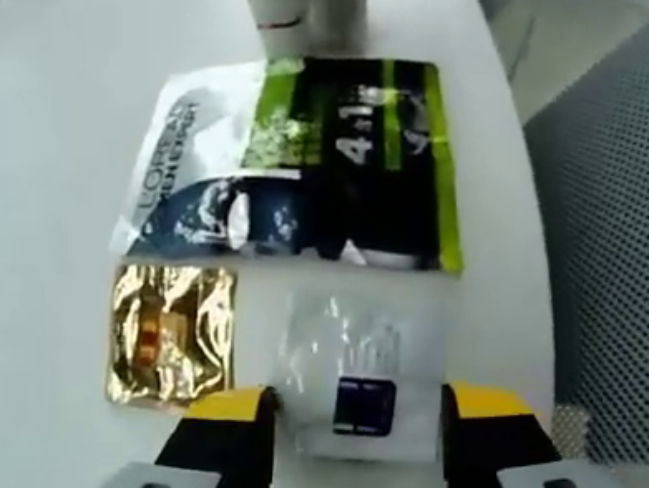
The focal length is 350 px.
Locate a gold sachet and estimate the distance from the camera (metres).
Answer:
(171,336), 0.135 metres

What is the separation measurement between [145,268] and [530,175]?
0.613 feet

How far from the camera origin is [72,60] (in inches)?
8.58

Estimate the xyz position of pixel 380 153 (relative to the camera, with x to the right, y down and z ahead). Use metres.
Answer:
(0.025, -0.041, 0.153)

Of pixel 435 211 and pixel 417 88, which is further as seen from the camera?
pixel 417 88

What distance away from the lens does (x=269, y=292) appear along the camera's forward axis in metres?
0.138

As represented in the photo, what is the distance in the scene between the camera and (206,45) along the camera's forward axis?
0.196 metres

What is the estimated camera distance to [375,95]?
166 millimetres

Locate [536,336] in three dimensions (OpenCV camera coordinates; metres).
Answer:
(0.087, 0.039, 0.123)

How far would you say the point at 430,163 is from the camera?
15.1cm

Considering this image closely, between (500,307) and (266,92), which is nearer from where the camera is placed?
(500,307)

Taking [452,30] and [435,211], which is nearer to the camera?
[435,211]

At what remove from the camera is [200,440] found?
0.075 metres

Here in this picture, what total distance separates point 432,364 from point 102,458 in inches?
6.11

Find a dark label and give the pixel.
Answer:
[365,409]

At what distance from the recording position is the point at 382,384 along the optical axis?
12.3cm

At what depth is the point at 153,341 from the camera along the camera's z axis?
0.441ft

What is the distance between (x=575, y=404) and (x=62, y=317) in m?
0.251

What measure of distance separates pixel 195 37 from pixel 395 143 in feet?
0.538
